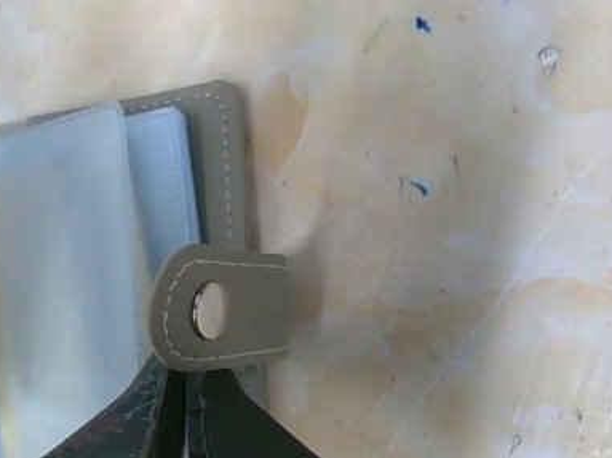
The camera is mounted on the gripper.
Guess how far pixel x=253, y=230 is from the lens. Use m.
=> 0.158
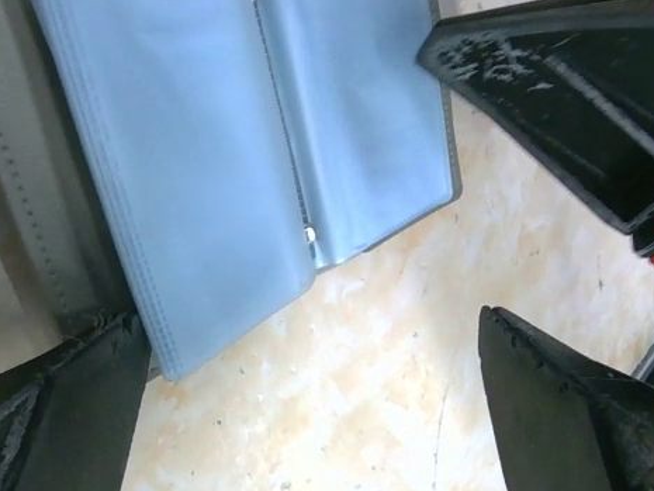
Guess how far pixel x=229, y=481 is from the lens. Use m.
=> 0.190
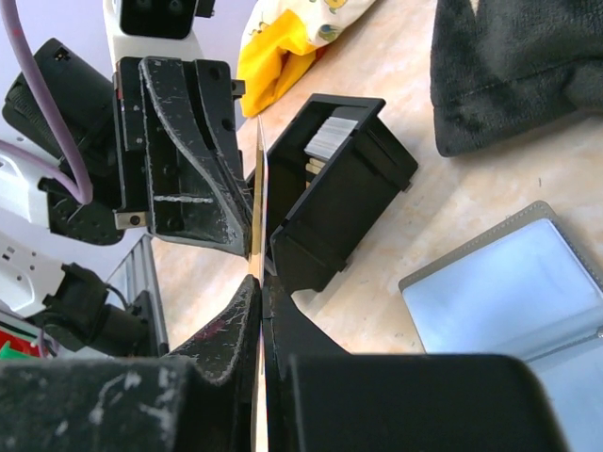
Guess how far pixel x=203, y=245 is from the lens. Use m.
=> 0.204
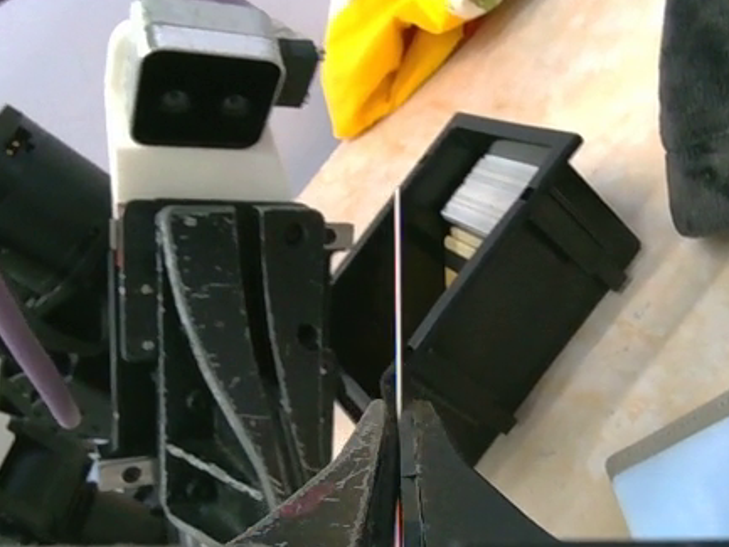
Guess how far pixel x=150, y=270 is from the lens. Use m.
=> 0.228
